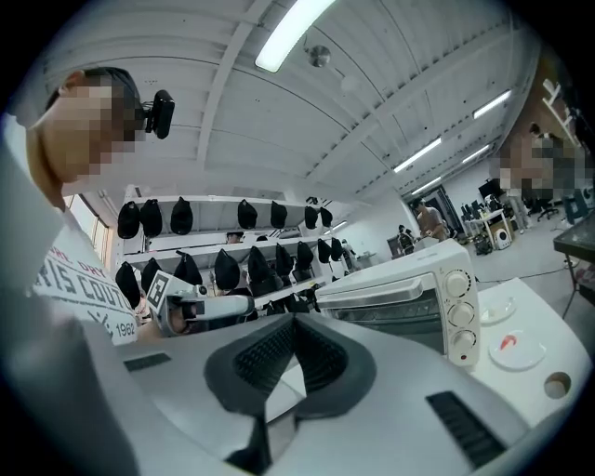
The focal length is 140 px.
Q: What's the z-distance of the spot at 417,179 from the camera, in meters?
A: 3.73
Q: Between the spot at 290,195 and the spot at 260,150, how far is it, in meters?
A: 0.88
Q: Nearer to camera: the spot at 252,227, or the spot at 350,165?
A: spot at 252,227
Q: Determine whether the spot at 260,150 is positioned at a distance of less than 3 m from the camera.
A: yes
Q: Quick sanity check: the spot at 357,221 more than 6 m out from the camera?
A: no
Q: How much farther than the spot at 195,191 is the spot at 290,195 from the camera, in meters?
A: 0.64
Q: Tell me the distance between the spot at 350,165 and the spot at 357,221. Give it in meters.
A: 2.57
